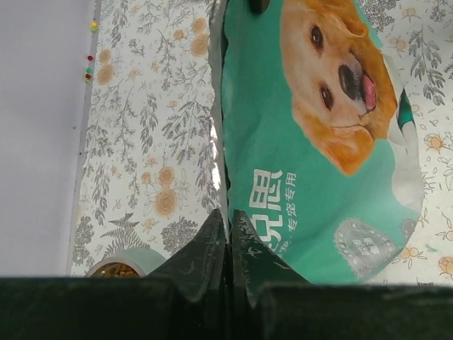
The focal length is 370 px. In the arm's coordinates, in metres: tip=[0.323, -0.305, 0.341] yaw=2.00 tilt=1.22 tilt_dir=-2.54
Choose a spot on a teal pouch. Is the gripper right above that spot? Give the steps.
Teal pouch: pixel (321, 141)
Going straight down, the gripper lands at: (349, 264)
Error right in the image ~ 0.032 m, after correcting for the viewing angle (in raw pixels, the point is left of the landing spot)
Error up in the image ~ 0.044 m
Image right, in the arm's axes = (cos(yaw), sin(yaw)) = (cos(2.00), sin(2.00)) = (-0.416, 0.909)
Image up, in the arm's axes = (-sin(yaw), cos(yaw)) = (-0.909, -0.416)
Move = error right * image right + error up * image up = 0.032 * (-0.416, 0.909) + 0.044 * (-0.909, -0.416) = (-0.053, 0.011) m
New position = tip + move = (0.323, -0.305) + (-0.053, 0.011) = (0.270, -0.294) m
Distance to move = sqrt((-0.053)**2 + 0.011**2) = 0.054 m
Lined up (within 0.02 m)? 0.054 >= 0.02, so no
